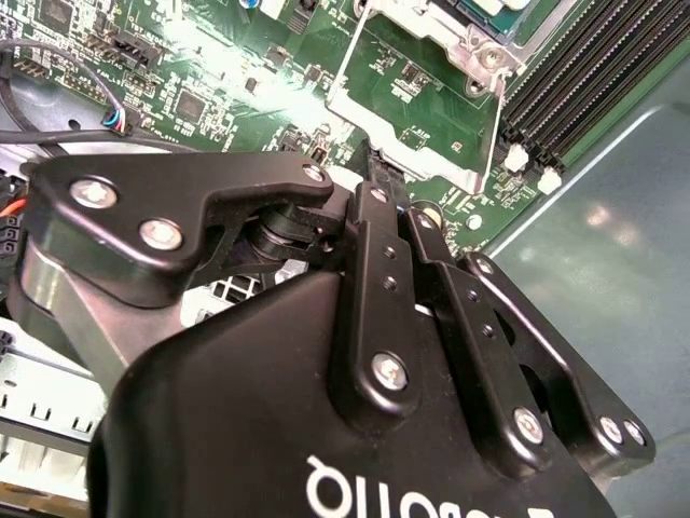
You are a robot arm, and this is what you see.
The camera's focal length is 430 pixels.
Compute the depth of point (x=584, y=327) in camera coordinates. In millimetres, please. 256 millimetres.
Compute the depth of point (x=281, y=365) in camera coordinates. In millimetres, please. 69 millimetres.
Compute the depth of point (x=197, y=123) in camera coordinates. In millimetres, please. 194 millimetres.
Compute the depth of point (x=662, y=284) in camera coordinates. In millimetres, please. 229 millimetres.
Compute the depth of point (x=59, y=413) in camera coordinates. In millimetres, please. 200 millimetres.
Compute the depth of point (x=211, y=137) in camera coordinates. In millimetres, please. 198 millimetres.
